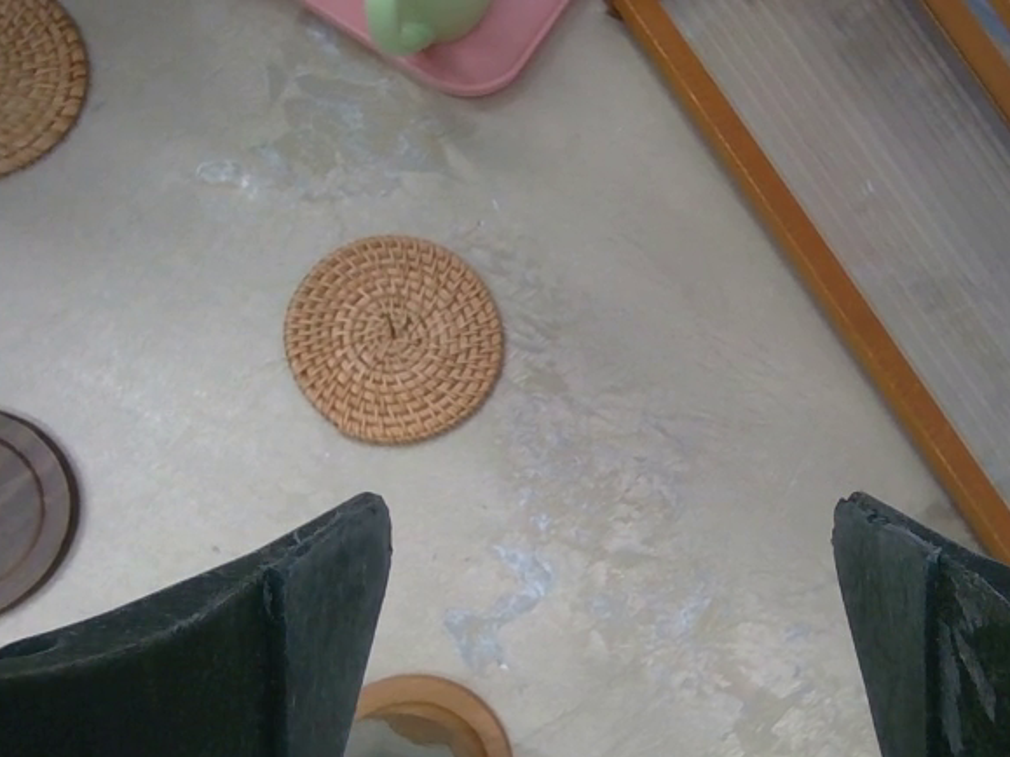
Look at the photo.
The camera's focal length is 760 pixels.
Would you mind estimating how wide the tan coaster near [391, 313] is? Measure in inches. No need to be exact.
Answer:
roughly 4 in
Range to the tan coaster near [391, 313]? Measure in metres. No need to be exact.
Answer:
roughly 0.35 m
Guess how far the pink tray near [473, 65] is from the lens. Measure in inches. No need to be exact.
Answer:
roughly 15 in
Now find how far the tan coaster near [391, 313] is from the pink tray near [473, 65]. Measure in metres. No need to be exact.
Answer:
roughly 0.14 m
